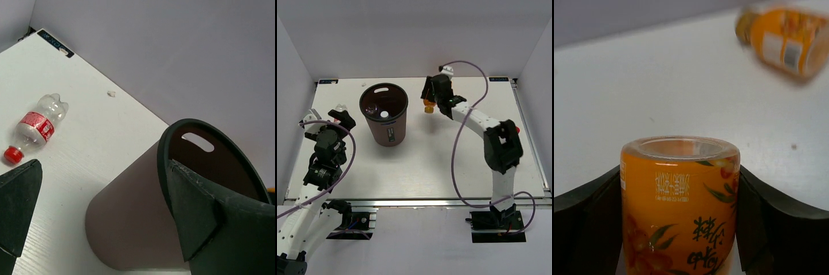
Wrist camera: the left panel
**how far the dark maroon-brown cylindrical plastic bin at x=127, y=229 from gripper fingers
(A) 0.377 m (B) 0.262 m (C) 0.182 m**
C

